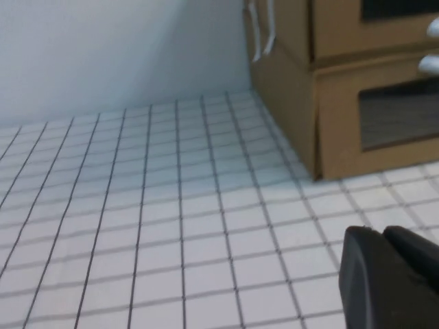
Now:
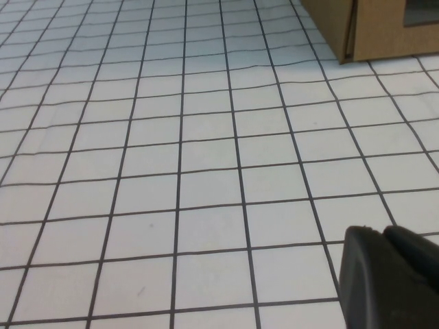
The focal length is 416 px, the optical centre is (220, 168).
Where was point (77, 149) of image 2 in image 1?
[92, 279]
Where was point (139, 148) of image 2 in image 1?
[147, 276]
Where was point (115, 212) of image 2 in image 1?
out of view
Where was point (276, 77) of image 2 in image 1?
[259, 196]
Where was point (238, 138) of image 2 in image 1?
[232, 259]
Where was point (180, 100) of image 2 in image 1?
[179, 225]
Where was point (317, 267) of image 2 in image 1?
out of view
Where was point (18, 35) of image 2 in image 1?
[31, 166]
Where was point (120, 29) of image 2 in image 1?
[122, 157]
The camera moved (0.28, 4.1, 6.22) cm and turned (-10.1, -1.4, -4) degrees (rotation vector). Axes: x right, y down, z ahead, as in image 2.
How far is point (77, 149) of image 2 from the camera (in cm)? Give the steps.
In image 1: (92, 279)
Lens distortion: small
With the camera's turn undone = (92, 279) rotated by (10.1, 1.4, 4) degrees = (102, 194)
Parallax in y = 194 - 149 = 45 px
Pixels from centre = 194 - 168 = 26 px
Depth = (focal length · move down - pixels from centre · move ahead) / parallax = (416 · 4.1 - 26 · 6.22) / 45 = (1705.6 - 161.72) / 45 = 1543.88 / 45 = 34.3 cm
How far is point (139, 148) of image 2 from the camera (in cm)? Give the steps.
In image 1: (147, 276)
Lens distortion: small
With the camera's turn undone = (147, 276) rotated by (10.1, 1.4, 4) degrees = (155, 195)
Parallax in y = 195 - 148 = 47 px
Pixels from centre = 195 - 168 = 27 px
Depth = (focal length · move down - pixels from centre · move ahead) / parallax = (416 · 4.1 - 27 · 6.22) / 47 = (1705.6 - 167.94) / 47 = 1537.66 / 47 = 32.7 cm
